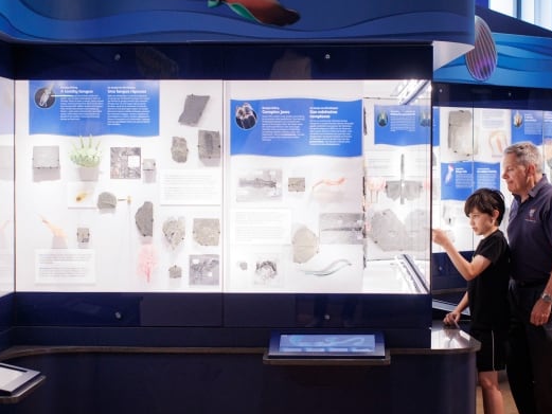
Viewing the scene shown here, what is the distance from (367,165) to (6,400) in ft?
6.39

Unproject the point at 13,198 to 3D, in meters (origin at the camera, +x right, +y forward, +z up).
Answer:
(-1.19, 5.01, 0.04)

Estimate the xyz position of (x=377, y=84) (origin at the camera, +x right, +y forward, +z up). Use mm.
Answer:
(459, 4989, 554)

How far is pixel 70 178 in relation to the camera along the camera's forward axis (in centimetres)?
501

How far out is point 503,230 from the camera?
7.64 metres

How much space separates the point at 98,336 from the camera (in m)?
5.00

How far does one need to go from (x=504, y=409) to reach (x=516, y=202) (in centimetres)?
180

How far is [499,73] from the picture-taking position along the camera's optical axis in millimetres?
7486

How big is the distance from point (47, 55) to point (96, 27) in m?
0.30

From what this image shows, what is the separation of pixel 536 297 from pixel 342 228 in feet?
3.54

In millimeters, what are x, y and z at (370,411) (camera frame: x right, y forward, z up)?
(424, 4946, -919)

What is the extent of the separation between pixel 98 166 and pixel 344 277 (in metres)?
1.23

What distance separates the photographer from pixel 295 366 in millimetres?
4946

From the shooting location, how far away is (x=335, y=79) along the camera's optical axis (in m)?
4.99

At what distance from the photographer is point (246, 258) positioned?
5005 millimetres

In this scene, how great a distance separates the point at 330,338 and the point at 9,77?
183 cm

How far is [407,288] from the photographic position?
5.01 meters

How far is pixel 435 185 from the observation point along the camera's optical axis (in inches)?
286
